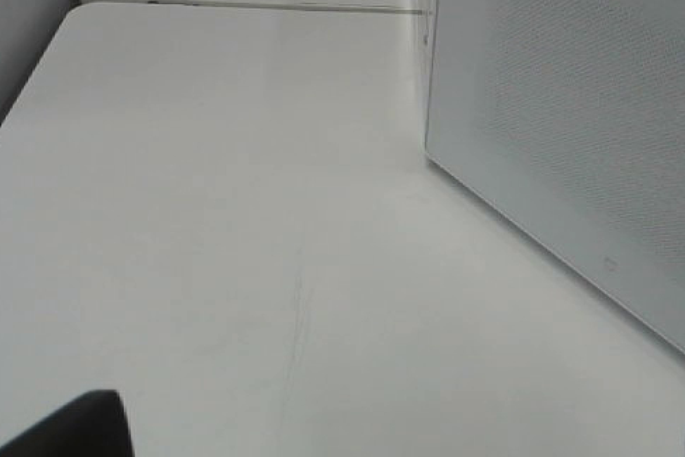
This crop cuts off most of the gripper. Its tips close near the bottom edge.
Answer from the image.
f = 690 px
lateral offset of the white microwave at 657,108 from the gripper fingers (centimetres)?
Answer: right by 13.0 centimetres
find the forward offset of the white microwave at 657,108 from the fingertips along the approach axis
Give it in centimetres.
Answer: ~26.3 centimetres
